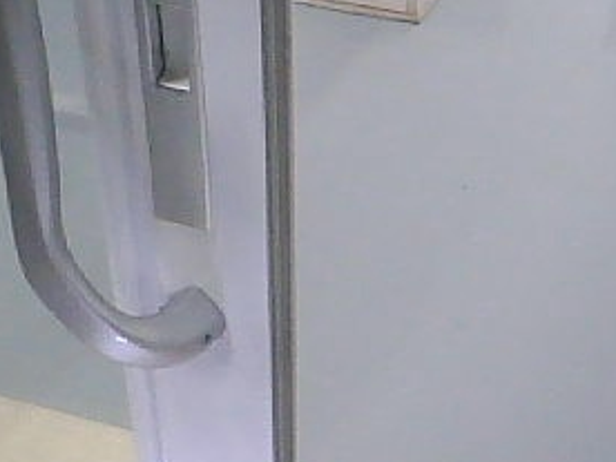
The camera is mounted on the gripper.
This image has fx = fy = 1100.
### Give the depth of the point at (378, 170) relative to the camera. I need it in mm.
Depth: 2250 millimetres.

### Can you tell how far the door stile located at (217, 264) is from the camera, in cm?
Its depth is about 48.8 centimetres.

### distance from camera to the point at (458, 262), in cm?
Approximately 194.4 centimetres.

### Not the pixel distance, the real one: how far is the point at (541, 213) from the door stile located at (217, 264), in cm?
Around 167.9 centimetres, point to point.

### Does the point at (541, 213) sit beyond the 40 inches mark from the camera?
Yes

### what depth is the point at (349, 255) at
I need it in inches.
It's roughly 76.8 inches from the lens.

